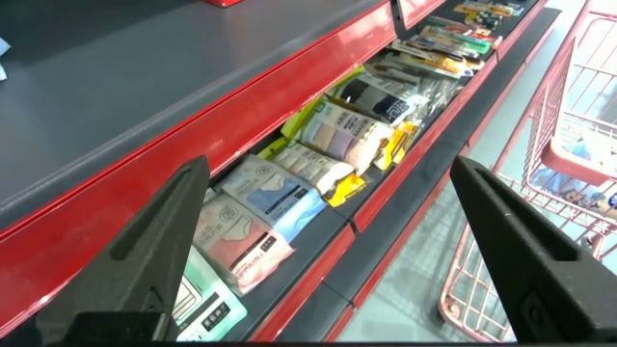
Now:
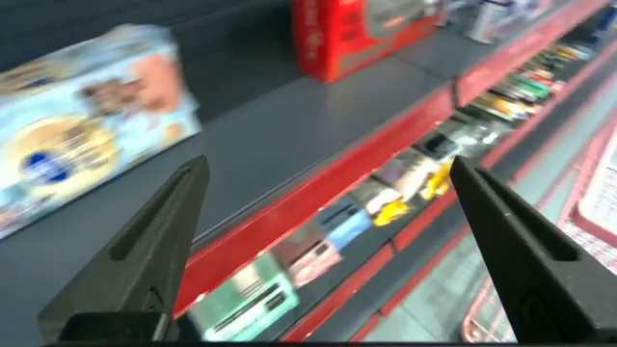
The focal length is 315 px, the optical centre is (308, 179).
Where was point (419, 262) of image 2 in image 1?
[386, 242]
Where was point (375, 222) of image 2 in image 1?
[329, 202]
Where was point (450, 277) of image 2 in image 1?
[419, 252]
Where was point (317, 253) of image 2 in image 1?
[264, 248]
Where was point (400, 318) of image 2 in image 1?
[373, 302]
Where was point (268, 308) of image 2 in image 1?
[205, 329]
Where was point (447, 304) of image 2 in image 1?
[420, 281]
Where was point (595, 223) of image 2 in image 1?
[570, 160]
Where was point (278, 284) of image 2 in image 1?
[216, 295]
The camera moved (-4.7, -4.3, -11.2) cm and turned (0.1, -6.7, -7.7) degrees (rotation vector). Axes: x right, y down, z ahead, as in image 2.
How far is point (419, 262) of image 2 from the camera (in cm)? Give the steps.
In image 1: (386, 242)
Lens distortion: small
Corrected for the turn = (386, 242) rotated by (-0.1, 6.7, 7.7) degrees = (417, 258)
Disparity in y = 258 − 262 = -4 px, too small to triangulate
Depth by eye ≈ 108.6 cm
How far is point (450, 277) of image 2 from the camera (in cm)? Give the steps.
In image 1: (419, 252)
Lens distortion: small
Corrected for the turn = (419, 252) rotated by (-0.1, 6.7, 7.7) degrees = (451, 274)
Disparity in y = 274 − 277 = -3 px, too small to triangulate
Depth by eye ≈ 116.7 cm
